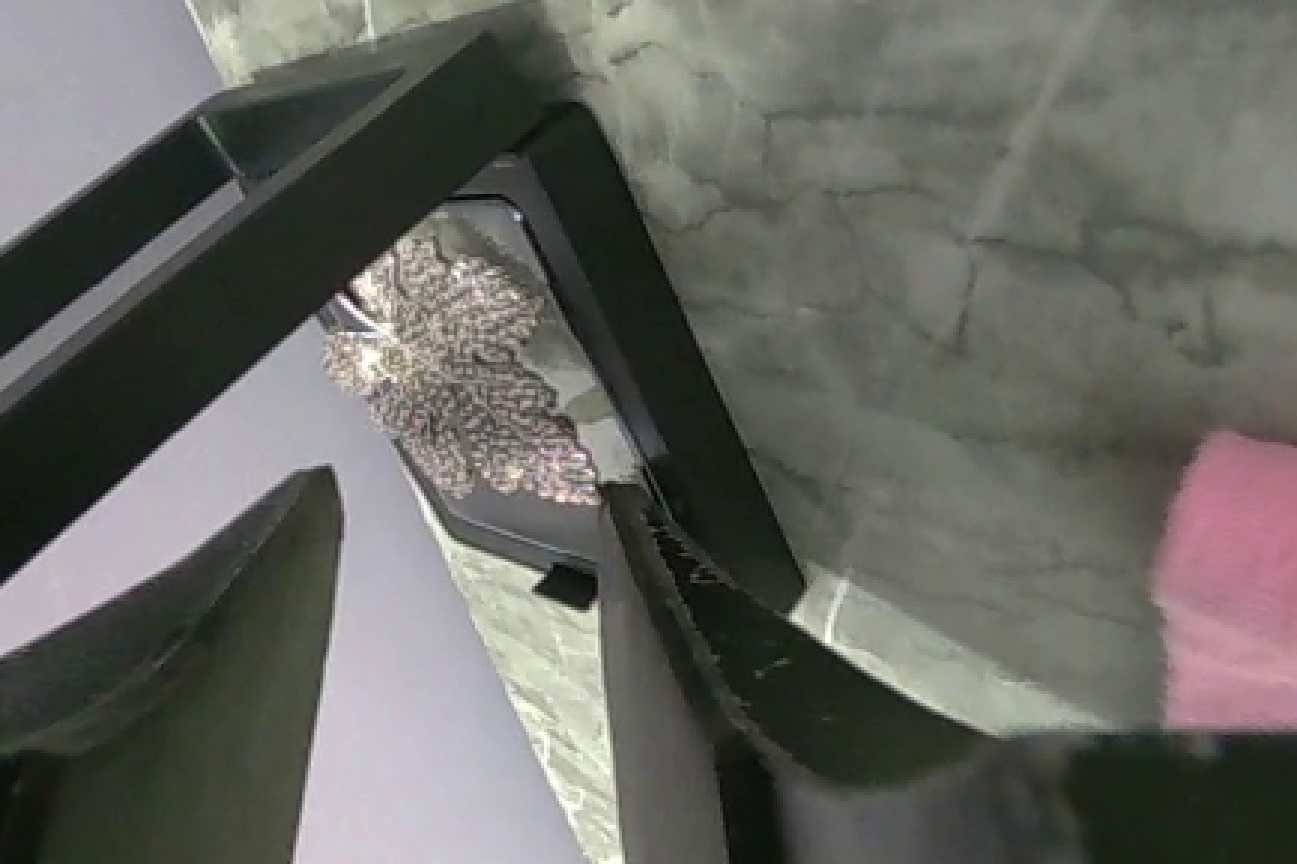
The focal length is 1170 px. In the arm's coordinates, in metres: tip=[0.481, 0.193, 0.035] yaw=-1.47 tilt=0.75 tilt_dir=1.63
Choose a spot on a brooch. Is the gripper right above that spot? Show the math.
Brooch: at (437, 366)
Where the gripper would land: (517, 452)
Error right in the picture ≈ -0.013 m
Error up in the picture ≈ 0.007 m
Picture right, in the arm's axes = (cos(yaw), sin(yaw)) = (cos(-1.47), sin(-1.47)) = (0.101, -0.995)
Picture up, in the arm's axes = (-sin(yaw), cos(yaw)) = (0.995, 0.101)
Move = error right × picture right + error up × picture up = -0.013 × (0.101, -0.995) + 0.007 × (0.995, 0.101) = (0.006, 0.014) m
New position = tip + move = (0.481, 0.193) + (0.006, 0.014) = (0.487, 0.207) m
Length of the move = √(0.006² + 0.014²) = 0.015 m
Lined up (within 0.02 m)? 0.015 < 0.02, so yes
